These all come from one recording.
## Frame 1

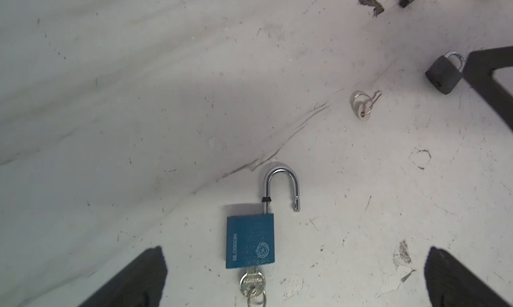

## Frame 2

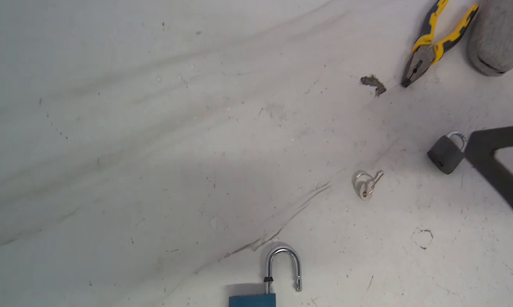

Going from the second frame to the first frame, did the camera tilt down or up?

down

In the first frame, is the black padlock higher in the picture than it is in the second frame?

yes

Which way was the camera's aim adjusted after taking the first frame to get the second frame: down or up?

up

